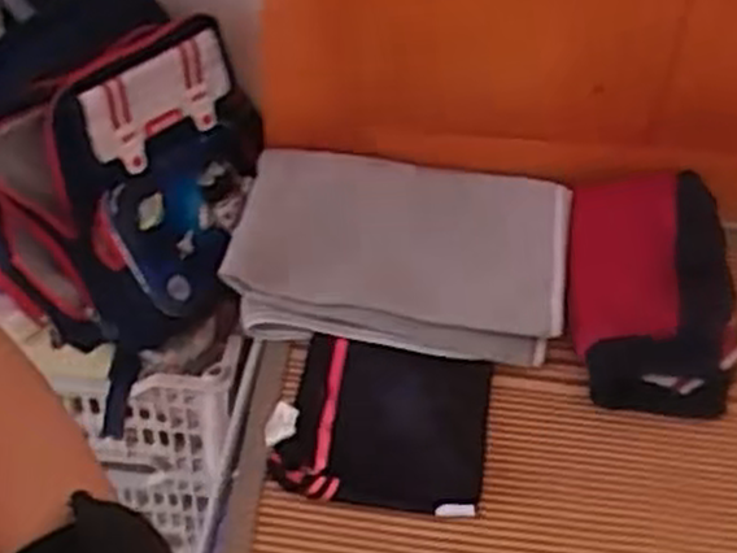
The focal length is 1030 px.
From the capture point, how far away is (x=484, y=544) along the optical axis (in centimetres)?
92.5

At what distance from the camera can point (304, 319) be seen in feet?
3.490

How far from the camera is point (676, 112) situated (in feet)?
3.584

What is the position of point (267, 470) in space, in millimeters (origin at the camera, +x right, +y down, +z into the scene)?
(-94, 181, 967)

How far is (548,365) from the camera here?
3.516 ft

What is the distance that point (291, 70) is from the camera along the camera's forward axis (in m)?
1.292

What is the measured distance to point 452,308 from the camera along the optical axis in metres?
1.065

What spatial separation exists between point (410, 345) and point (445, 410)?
0.250ft

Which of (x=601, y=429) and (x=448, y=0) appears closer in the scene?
(x=601, y=429)

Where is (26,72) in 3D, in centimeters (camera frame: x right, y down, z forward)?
(-38.0, -22.8, 114.6)

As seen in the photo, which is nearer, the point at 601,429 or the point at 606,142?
the point at 601,429

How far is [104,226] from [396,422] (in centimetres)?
38.9

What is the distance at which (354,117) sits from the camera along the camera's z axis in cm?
128.1

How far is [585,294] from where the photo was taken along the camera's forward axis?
108.0cm

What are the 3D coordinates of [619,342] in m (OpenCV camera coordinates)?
(0.249, 0.064, 1.011)

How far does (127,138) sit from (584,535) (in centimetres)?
63.1

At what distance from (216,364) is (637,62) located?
1.890 ft

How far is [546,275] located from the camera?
1.085 m

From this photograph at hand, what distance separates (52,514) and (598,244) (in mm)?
880

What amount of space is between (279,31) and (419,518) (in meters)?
0.635
